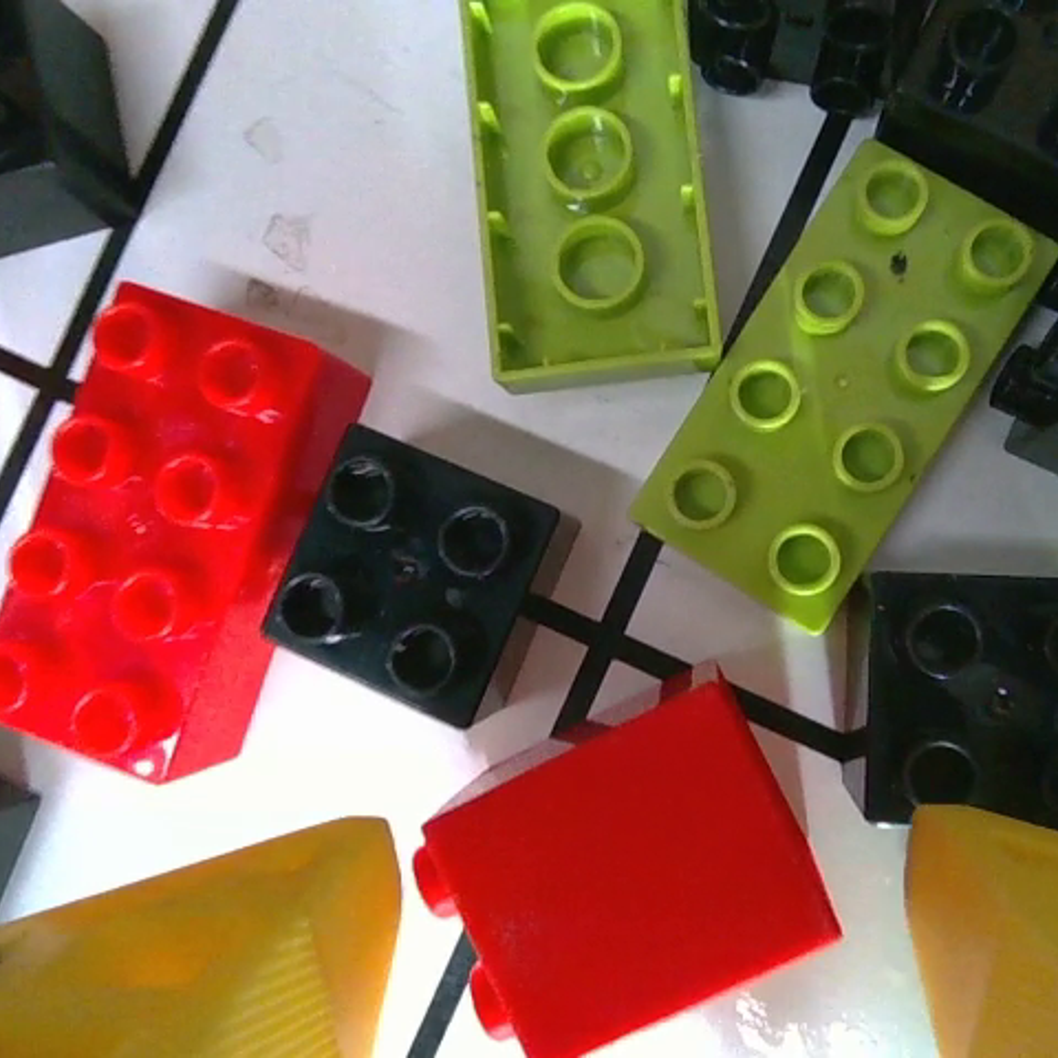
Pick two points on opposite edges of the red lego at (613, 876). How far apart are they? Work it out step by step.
Physical size: about 4.0 cm
Edge pixels: (472, 943), (786, 796)
Size in pixels = sqrt((786 - 472)^2 + (943 - 796)^2) = 347 px
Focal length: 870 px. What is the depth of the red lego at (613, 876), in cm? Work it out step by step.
Depth = focal length * physical size / size in pixels = 870 * 4.0 / 347 = 10.0 cm
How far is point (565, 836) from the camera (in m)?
0.099
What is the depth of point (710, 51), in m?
0.124
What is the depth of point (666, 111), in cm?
12.3
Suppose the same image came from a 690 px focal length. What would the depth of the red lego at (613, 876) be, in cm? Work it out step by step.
Depth = focal length * physical size / size in pixels = 690 * 4.0 / 347 = 8.0 cm
